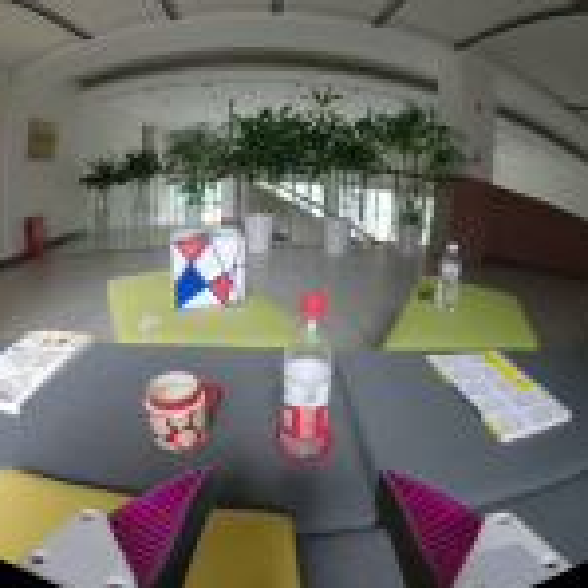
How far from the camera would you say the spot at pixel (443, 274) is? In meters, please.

1.118 m

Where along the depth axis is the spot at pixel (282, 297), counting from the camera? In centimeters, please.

242.3 cm

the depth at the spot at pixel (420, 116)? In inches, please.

136.7 in

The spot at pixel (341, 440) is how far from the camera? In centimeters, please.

49.7 cm

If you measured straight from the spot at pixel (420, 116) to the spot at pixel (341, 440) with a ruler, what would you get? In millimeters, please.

4041 mm

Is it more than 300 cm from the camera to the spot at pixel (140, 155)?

Yes

